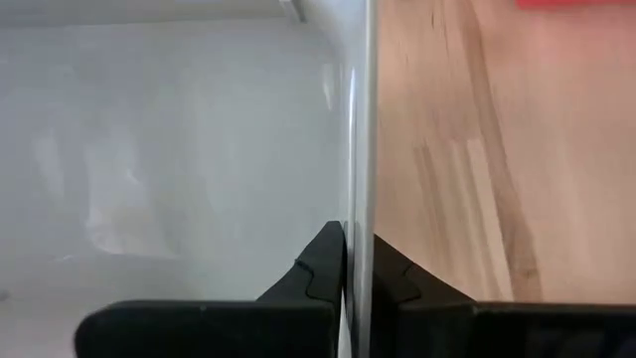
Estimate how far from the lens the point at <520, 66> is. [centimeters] 18.5 cm
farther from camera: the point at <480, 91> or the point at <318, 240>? The point at <480, 91>
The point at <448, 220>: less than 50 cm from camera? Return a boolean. True
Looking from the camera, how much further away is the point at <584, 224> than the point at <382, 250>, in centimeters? 9.9 cm
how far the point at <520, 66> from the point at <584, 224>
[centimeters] 9.8 cm
